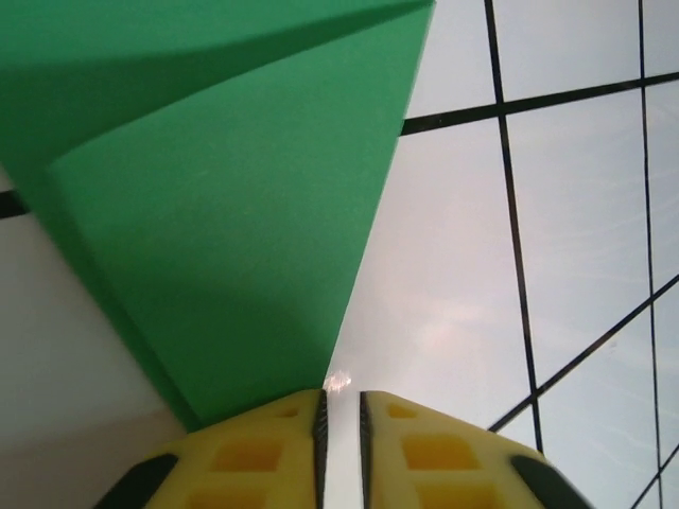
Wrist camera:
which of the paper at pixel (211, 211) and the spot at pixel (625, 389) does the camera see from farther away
spot at pixel (625, 389)
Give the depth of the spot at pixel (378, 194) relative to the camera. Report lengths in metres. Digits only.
0.102
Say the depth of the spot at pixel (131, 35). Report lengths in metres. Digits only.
0.071
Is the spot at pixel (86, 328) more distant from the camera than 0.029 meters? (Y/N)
Y
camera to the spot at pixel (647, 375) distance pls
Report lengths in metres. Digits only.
0.206
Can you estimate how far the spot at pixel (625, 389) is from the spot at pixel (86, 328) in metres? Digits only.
0.221
